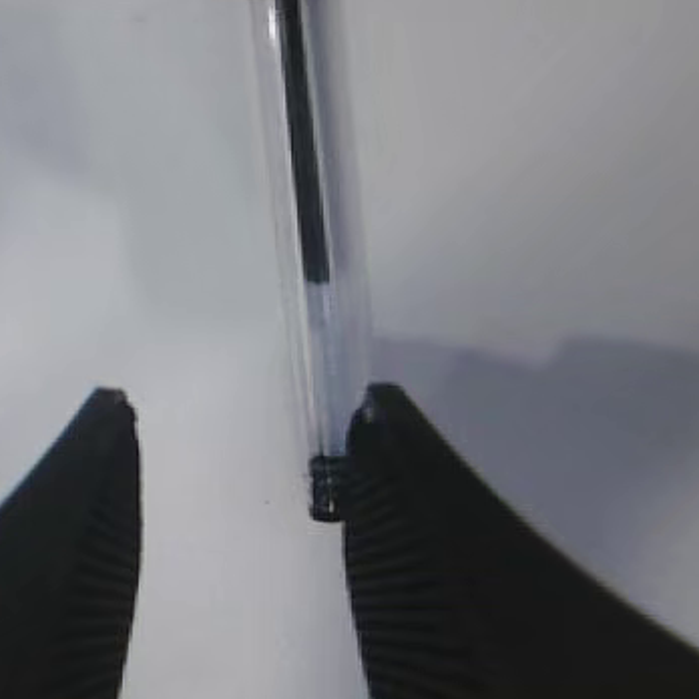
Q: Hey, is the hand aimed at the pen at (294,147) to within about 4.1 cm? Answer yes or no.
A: yes
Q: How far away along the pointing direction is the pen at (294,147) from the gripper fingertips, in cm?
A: about 4.5 cm
